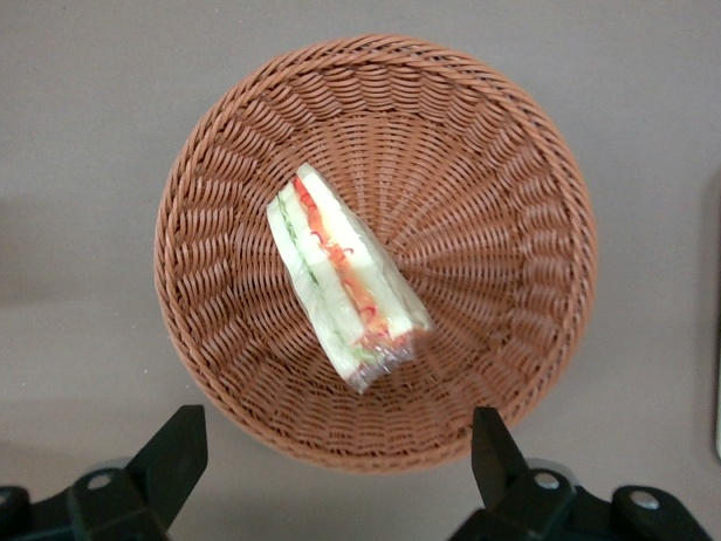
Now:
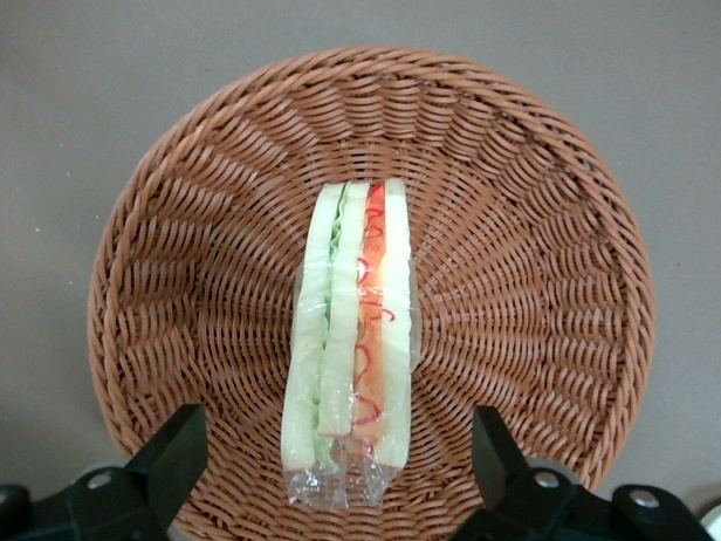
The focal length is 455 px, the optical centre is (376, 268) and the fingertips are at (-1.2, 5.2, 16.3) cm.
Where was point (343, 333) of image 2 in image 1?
[330, 283]
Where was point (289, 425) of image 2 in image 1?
[331, 355]
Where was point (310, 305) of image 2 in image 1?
[301, 283]
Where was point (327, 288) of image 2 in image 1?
[304, 266]
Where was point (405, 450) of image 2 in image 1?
[405, 319]
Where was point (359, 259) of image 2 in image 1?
[312, 233]
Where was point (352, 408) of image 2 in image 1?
[360, 319]
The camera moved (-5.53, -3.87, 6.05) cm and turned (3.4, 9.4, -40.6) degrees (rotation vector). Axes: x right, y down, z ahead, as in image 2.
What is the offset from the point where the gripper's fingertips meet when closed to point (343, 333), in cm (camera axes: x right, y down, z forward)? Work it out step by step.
Same point in image 1: (330, 283)
Lens distortion: small
Corrected for the turn = (330, 283) rotated by (-3.4, -9.4, 40.6) degrees = (251, 248)
Disparity in x = 251 − 343 = -92 px
Pixels from centre = 251 − 376 = -125 px
Depth = (focal length × move right − pixels from centre × move ahead) ÷ disparity = (455 × (-5.53) − (-125) × 6.05) ÷ (-92) = (-2516.15 − (-756.25)) ÷ (-92) = -1759.9 ÷ (-92) = 19.1 cm
Right of the camera = (x − centre x) × depth ÷ focal length = (343 − 376) × 19.1 ÷ 455 = -1.4 cm
Down from the camera = (y − centre y) × depth ÷ focal length = (333 − 268) × 19.1 ÷ 455 = 2.7 cm
Offset = (right, down, depth) − fingertips = (-1.4, 2.7, 19.1) − (-1.2, 5.2, 16.3) = (-0.2, -2.5, 2.8) cm
Between the fingers? no
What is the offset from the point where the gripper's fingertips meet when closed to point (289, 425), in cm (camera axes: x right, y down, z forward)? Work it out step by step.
Same point in image 1: (331, 355)
Lens distortion: small
Corrected for the turn = (331, 355) rotated by (-3.4, -9.4, 40.6) degrees = (201, 306)
Disparity in y = 306 − 425 = -119 px
Pixels from centre = 306 − 268 = 38 px
Depth = (focal length × move down − pixels from centre × move ahead) ÷ disparity = (455 × (-3.87) − 38 × 6.05) ÷ (-119) = (-1760.85 − 229.9) ÷ (-119) = -1990.75 ÷ (-119) = 16.7 cm
Right of the camera = (x − centre x) × depth ÷ focal length = (289 − 376) × 16.7 ÷ 455 = -3.2 cm
Down from the camera = (y − centre y) × depth ÷ focal length = (425 − 268) × 16.7 ÷ 455 = 5.8 cm
Offset = (right, down, depth) − fingertips = (-3.2, 5.8, 16.7) − (-1.2, 5.2, 16.3) = (-2.0, 0.6, 0.4) cm
Between the fingers? yes
